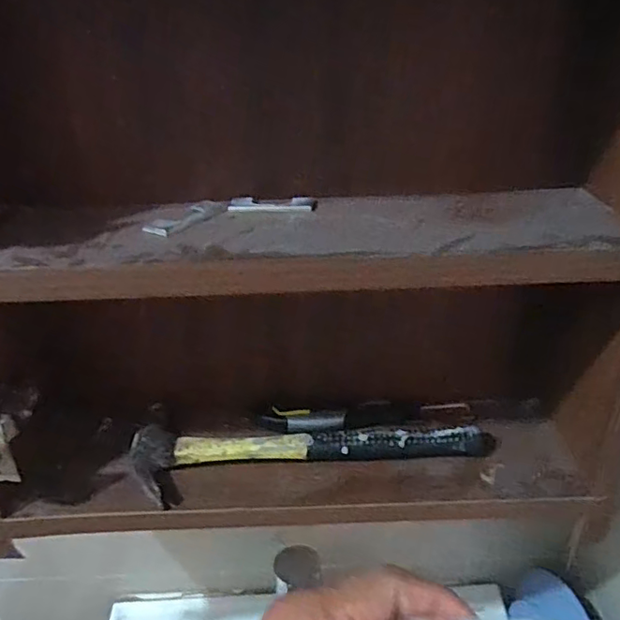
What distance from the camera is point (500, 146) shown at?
423mm

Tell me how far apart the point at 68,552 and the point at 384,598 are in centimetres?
65.5

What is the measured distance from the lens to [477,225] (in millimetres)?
382

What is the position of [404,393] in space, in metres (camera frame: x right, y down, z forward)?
(0.090, 0.080, 0.540)

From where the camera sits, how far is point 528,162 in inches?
16.67

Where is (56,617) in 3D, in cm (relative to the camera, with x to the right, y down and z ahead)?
(-33.5, 40.6, 74.8)

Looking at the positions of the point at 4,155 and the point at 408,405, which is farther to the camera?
the point at 408,405

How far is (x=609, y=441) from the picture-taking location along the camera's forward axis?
1.332 ft

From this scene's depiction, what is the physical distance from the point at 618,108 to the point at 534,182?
7.1 cm

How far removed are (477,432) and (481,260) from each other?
186 millimetres

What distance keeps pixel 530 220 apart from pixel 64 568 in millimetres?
726

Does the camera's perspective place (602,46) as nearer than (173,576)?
Yes

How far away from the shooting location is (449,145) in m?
0.43

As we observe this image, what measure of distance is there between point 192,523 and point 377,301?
0.25m

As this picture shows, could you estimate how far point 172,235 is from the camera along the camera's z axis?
0.38 meters

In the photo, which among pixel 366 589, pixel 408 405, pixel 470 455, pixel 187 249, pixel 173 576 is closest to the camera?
pixel 366 589

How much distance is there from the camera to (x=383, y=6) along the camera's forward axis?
39.2cm

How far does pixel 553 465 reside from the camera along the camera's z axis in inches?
18.42

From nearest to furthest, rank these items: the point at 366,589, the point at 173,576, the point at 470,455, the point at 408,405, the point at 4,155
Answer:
the point at 366,589, the point at 4,155, the point at 470,455, the point at 408,405, the point at 173,576

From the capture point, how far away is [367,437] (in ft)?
1.57

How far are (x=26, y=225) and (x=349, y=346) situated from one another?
0.29 m

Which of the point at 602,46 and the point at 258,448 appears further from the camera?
the point at 258,448

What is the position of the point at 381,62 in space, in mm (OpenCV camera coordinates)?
(52, -179, 409)
